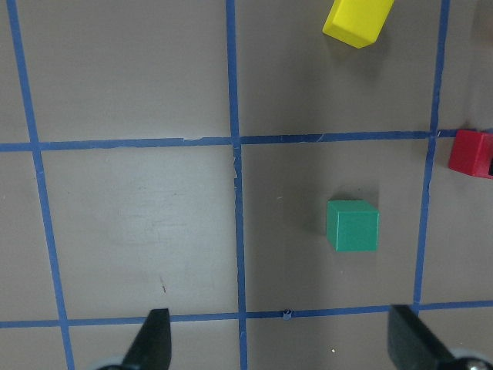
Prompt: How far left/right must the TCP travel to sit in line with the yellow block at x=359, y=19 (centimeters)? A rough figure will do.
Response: 10 cm right.

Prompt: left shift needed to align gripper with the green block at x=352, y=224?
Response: No.

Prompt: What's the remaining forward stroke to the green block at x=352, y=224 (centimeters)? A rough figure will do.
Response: 25 cm.

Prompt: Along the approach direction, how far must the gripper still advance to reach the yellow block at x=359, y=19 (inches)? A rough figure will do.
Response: 9 in.

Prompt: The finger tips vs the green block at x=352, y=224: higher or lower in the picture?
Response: Lower.

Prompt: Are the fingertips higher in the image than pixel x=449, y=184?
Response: No.

